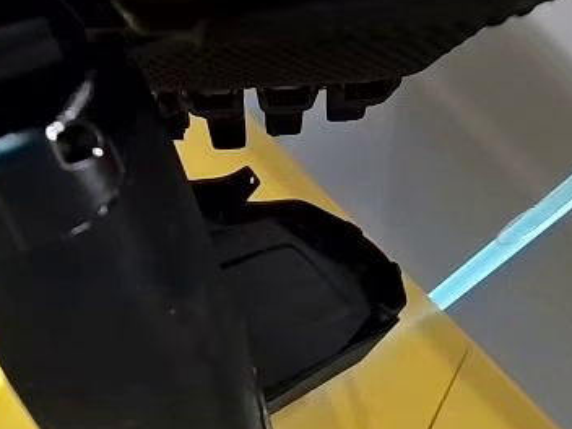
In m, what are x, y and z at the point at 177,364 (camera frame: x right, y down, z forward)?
(-0.015, 0.020, 0.064)

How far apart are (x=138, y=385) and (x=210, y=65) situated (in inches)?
1.71

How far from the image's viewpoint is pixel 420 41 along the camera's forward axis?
0.061 m

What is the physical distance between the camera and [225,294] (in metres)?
0.070

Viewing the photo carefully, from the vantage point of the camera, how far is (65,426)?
6.3 cm

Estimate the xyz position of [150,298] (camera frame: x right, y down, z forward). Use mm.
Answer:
(-17, 10, 59)

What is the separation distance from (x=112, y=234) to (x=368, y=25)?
0.120ft

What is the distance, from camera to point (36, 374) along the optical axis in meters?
0.059

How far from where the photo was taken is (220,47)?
60 millimetres

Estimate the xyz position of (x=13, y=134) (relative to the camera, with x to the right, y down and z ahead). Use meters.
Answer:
(-0.029, -0.008, 0.051)

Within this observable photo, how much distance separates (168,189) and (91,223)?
0.036ft

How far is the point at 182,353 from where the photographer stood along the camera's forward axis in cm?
6.4

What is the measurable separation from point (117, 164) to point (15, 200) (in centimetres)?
1.2

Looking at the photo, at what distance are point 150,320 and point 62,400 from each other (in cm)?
1.7

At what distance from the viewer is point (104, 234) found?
55mm

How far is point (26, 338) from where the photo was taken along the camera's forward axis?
0.057 meters

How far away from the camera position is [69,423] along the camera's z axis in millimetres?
63
